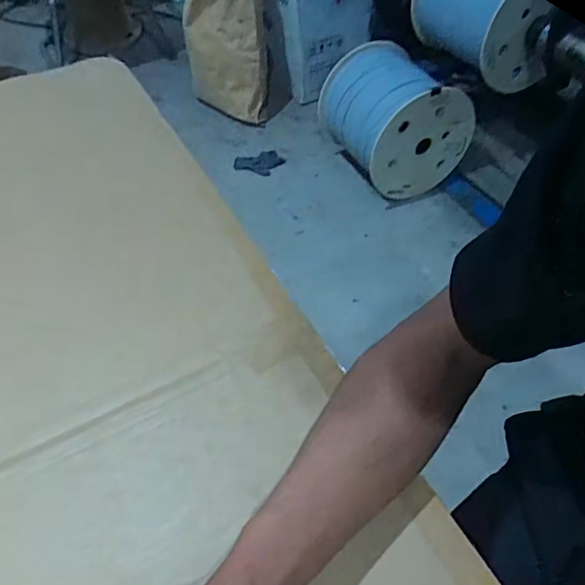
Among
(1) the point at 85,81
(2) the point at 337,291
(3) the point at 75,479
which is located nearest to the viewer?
(3) the point at 75,479

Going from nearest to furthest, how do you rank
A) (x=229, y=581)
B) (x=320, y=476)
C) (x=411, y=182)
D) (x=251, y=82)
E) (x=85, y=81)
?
(x=229, y=581)
(x=320, y=476)
(x=85, y=81)
(x=411, y=182)
(x=251, y=82)

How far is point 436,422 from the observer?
0.41 m

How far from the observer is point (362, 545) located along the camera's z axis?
385 millimetres

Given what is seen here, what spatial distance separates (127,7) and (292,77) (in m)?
1.02

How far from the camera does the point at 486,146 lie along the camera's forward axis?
1.72 metres

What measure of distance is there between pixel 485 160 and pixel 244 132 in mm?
808

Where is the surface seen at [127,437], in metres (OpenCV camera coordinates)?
(-0.136, 0.120, 0.469)

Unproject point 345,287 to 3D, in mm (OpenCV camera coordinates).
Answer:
(141, -12, 1509)

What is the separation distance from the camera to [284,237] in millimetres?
1628

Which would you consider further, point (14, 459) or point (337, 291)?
point (337, 291)

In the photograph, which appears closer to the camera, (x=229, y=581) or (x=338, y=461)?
(x=229, y=581)

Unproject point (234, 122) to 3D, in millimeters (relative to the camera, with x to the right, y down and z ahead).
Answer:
(-205, -600, 2002)

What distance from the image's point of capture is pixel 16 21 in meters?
2.21

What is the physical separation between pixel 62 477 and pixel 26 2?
7.230ft

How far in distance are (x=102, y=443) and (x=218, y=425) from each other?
0.10 metres

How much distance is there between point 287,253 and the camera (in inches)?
61.97

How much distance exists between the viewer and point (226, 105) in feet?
6.61

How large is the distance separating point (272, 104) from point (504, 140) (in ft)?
2.60

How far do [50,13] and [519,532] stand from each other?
2418mm

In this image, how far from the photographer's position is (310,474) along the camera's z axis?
0.37m

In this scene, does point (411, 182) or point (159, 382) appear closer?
point (159, 382)

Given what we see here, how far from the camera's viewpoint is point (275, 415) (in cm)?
48.1
